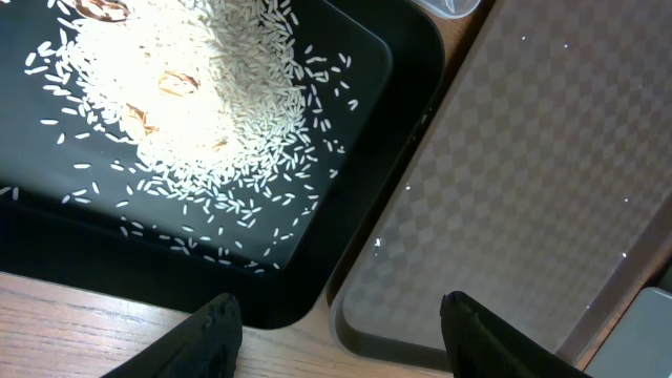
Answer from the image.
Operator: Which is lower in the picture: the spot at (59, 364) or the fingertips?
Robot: the spot at (59, 364)
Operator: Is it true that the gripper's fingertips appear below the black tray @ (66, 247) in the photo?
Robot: yes
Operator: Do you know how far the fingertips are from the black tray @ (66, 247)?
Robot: about 15.7 cm
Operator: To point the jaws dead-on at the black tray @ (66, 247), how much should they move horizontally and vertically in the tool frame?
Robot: left: 13.7 cm / down: 2.9 cm
